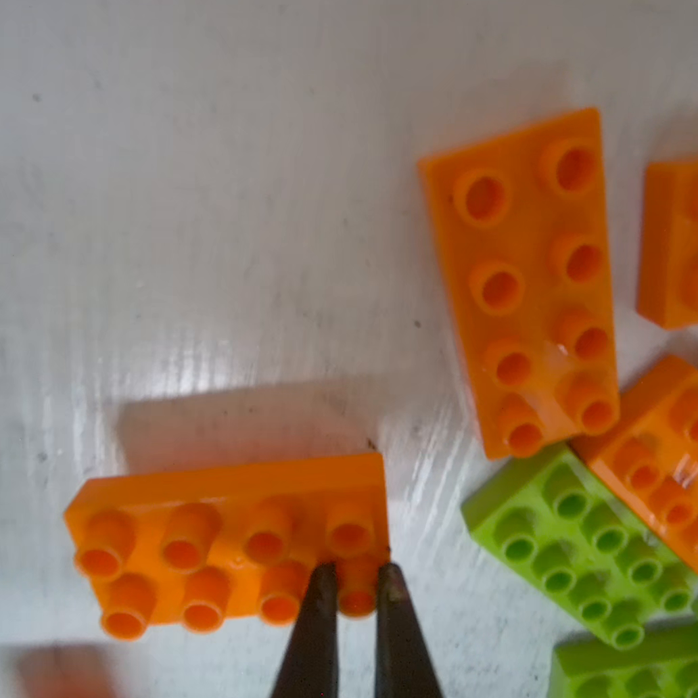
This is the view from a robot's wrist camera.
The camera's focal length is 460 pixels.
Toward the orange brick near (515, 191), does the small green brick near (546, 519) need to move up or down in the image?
up
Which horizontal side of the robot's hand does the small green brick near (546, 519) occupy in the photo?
right
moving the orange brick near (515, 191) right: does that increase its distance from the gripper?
Yep
